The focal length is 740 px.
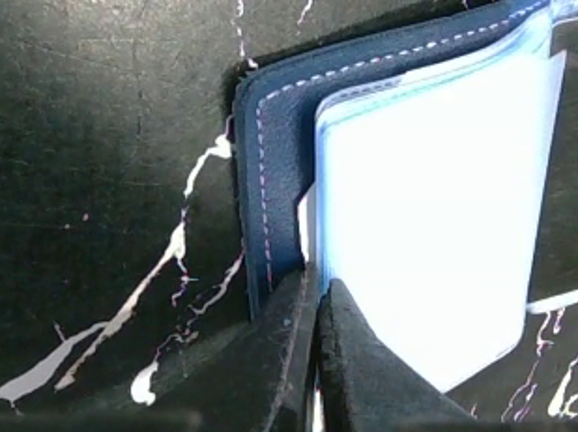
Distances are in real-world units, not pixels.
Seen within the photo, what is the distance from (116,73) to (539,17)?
8.6 centimetres

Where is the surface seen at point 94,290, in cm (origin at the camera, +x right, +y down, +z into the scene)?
(-3.2, 1.2, 12.4)

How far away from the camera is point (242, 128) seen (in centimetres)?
12.1

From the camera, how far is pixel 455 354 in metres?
0.19

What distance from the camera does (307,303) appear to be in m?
0.13

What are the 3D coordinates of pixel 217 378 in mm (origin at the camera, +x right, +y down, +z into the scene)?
(-9, 20, 92)

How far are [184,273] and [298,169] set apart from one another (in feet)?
0.09

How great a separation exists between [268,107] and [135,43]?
25 mm

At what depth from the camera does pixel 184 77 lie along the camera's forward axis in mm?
112

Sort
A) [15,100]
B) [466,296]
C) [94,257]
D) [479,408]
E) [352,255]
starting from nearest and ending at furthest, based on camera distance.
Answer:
1. [15,100]
2. [94,257]
3. [352,255]
4. [466,296]
5. [479,408]

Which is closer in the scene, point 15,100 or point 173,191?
point 15,100

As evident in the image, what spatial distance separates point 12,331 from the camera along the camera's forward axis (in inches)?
4.70

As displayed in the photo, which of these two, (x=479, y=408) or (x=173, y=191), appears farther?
(x=479, y=408)

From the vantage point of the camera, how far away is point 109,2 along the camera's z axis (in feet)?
0.33

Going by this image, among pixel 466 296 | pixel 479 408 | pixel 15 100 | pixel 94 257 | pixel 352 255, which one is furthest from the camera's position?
pixel 479 408

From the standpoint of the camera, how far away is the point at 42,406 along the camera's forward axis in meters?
0.13

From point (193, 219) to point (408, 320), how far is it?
0.06 meters

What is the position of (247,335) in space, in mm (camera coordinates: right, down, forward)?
(-6, 17, 109)

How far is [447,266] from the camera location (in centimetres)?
16.6

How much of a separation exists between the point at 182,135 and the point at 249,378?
4.4 cm

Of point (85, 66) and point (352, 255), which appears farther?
point (352, 255)

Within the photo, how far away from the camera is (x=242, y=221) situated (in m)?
0.13
